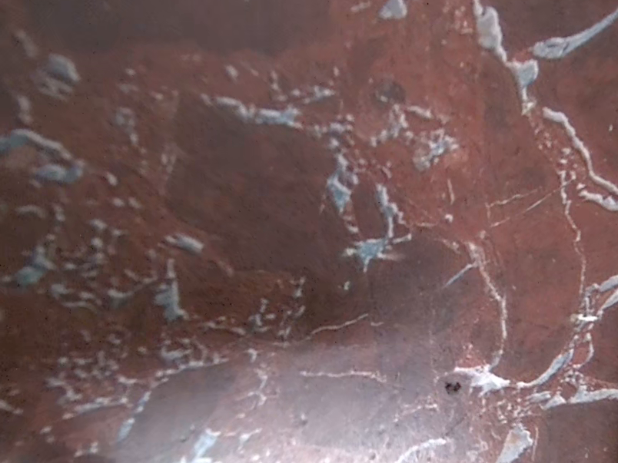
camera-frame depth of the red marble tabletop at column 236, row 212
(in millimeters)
~111 mm
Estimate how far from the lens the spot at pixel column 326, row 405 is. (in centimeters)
~12.2 cm
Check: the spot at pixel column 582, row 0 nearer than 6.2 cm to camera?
No
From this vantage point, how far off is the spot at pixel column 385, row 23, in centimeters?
~11.7 cm
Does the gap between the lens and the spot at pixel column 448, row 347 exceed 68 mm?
Yes
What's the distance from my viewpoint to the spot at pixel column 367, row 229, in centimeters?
~12.0 cm
